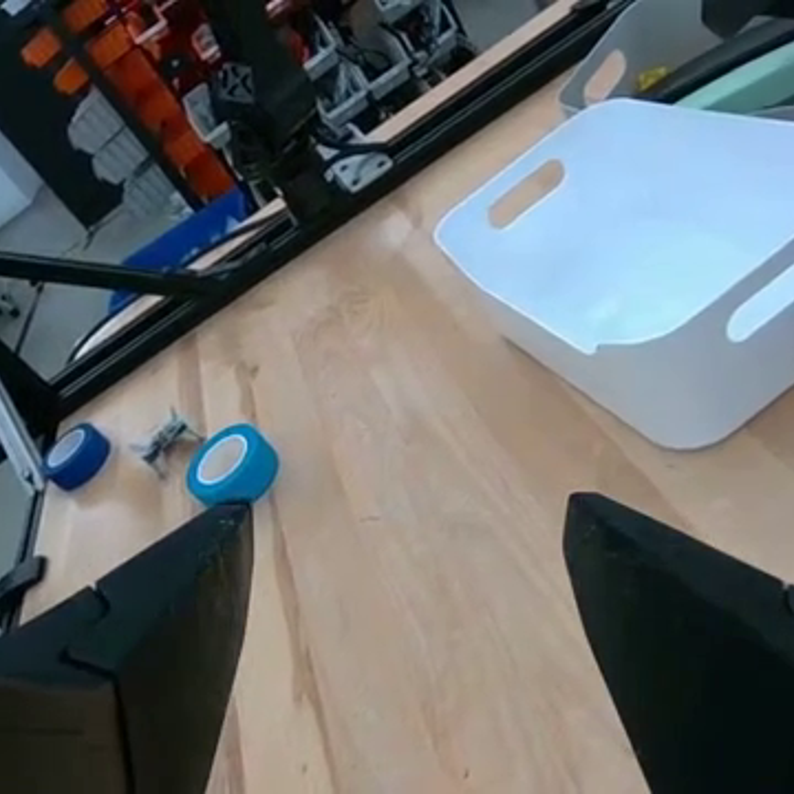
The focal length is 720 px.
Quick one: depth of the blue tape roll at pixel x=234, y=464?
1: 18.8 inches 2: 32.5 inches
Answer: 1: 18.8 inches
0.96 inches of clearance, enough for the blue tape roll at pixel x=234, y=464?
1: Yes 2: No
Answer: 2: No
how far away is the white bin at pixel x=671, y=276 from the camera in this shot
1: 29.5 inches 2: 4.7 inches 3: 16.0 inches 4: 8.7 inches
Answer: 3: 16.0 inches
